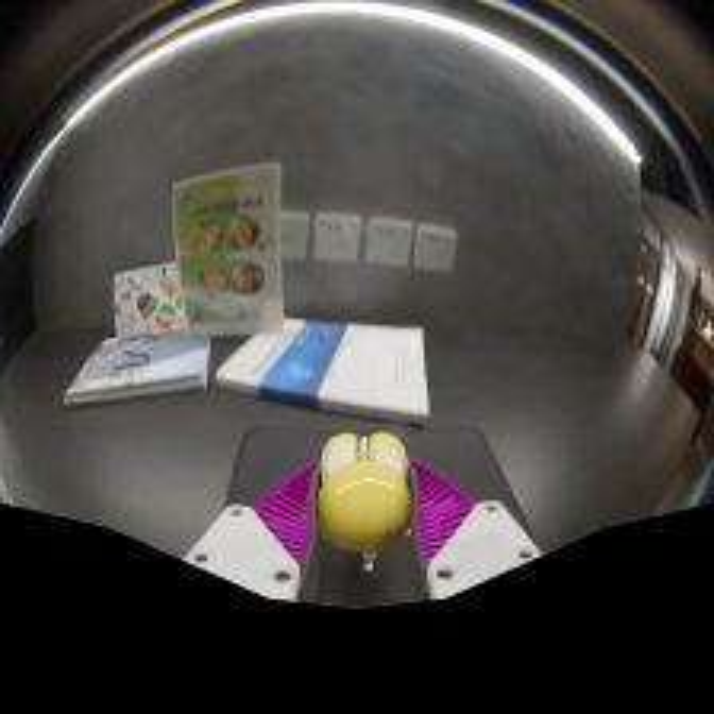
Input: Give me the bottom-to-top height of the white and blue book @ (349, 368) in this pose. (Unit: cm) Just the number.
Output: 3.2
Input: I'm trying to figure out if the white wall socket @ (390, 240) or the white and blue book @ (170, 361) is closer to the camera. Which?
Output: white and blue book
